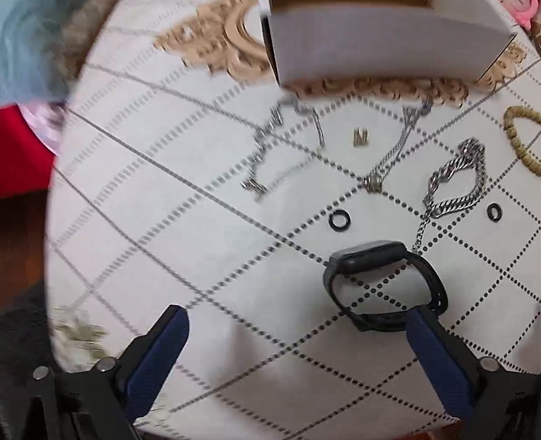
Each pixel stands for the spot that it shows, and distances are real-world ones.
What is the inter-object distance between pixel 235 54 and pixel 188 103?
0.059m

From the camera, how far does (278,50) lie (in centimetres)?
14.9

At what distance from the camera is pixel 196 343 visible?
163 millimetres

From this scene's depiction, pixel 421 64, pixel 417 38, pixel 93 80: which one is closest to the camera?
pixel 417 38

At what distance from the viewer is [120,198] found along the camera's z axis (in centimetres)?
19.0

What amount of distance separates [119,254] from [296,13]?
0.201 meters

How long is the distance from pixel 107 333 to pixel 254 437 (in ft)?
0.451

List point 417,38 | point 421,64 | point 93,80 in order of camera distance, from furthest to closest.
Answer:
point 93,80
point 421,64
point 417,38

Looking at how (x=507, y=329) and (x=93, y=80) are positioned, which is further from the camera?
(x=93, y=80)

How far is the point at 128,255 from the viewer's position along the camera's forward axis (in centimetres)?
18.1

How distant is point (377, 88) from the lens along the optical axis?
17.5 cm

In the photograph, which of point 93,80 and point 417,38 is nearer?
point 417,38

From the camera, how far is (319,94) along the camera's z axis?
0.591 feet

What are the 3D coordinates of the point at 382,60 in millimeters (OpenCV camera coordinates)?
(77, -116, 157)

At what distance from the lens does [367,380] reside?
143mm

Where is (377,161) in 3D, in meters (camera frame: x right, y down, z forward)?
(0.070, -0.039, 0.166)

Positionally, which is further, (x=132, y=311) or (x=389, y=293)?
(x=132, y=311)

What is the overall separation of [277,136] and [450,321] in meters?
0.173

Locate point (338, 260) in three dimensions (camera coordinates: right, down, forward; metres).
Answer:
(0.035, 0.021, 0.136)

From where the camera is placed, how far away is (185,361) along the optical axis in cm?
16.2

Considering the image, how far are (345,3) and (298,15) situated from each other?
2.7 centimetres

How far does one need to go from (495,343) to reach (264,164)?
0.216 meters

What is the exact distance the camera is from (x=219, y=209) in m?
0.176
